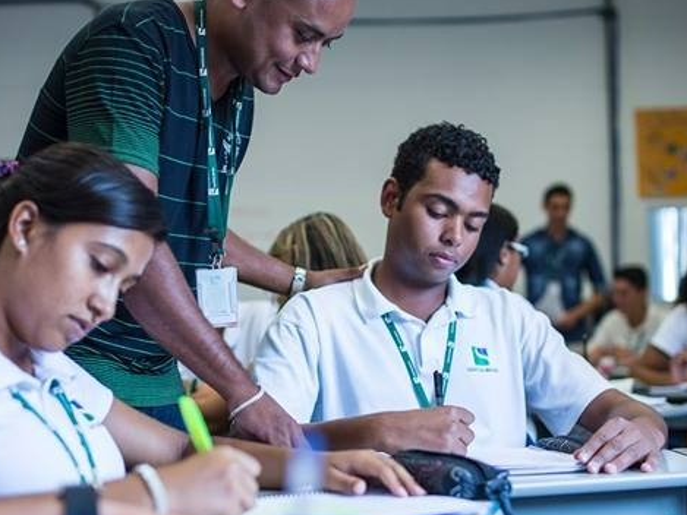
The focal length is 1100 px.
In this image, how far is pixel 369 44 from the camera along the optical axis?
7037mm

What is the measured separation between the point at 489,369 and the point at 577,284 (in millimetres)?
4467

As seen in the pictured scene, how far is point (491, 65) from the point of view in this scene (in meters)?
7.04

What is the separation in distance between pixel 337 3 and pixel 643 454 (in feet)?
3.06

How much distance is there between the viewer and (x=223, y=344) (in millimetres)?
1677

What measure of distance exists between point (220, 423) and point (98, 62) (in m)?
0.92

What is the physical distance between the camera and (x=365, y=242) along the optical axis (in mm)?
6817

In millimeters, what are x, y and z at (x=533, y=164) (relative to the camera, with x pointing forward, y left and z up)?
(6963, -1200, 584)

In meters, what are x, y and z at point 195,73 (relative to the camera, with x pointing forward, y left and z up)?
(1.97, 0.26, 0.33)

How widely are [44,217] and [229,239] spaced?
41.1 inches

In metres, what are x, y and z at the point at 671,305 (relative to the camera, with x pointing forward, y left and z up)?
(6.59, -1.96, -0.29)

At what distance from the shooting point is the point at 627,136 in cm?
696

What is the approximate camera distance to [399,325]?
7.54ft

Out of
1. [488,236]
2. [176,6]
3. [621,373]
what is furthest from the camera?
[621,373]

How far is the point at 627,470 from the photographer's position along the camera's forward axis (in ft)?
5.93

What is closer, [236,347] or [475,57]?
[236,347]

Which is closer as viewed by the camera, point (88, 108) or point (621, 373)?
point (88, 108)

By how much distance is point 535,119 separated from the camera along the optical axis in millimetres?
7001

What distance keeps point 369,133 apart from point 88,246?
5751 mm

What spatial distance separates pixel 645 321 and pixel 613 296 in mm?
231

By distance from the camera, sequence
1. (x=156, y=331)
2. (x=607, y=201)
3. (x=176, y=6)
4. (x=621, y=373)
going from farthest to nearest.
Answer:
(x=607, y=201), (x=621, y=373), (x=176, y=6), (x=156, y=331)

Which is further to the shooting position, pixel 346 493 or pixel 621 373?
pixel 621 373

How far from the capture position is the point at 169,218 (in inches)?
76.3
